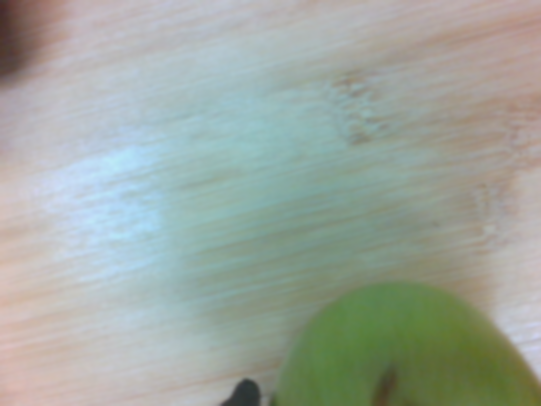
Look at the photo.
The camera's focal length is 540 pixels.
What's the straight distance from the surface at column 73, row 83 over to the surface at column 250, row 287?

65 mm

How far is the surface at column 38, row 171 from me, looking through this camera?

133 mm

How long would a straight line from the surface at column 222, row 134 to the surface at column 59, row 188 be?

42 mm

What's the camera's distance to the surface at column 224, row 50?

127 mm

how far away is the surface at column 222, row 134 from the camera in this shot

130 mm

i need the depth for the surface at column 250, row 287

136 mm

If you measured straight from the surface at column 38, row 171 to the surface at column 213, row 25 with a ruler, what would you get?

55 mm

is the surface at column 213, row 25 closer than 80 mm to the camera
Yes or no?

no

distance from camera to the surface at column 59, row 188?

134 mm

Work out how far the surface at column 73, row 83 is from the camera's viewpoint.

129 mm

